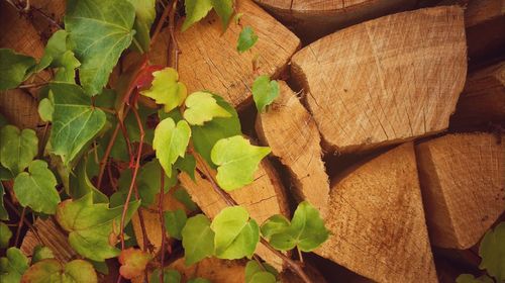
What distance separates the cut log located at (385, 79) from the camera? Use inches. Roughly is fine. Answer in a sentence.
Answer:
In this image, the depth of the cut log located at (385, 79) is roughly 24 in.
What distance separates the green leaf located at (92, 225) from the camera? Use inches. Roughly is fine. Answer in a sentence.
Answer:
In this image, the depth of the green leaf located at (92, 225) is roughly 25 in.
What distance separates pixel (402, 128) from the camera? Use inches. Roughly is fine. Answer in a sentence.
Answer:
In this image, the depth of pixel (402, 128) is roughly 24 in.
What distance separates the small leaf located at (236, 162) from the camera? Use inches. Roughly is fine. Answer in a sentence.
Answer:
In this image, the depth of the small leaf located at (236, 162) is roughly 23 in.
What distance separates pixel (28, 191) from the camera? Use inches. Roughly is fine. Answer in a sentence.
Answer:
In this image, the depth of pixel (28, 191) is roughly 25 in.
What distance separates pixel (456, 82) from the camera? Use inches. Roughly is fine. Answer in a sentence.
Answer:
In this image, the depth of pixel (456, 82) is roughly 25 in.
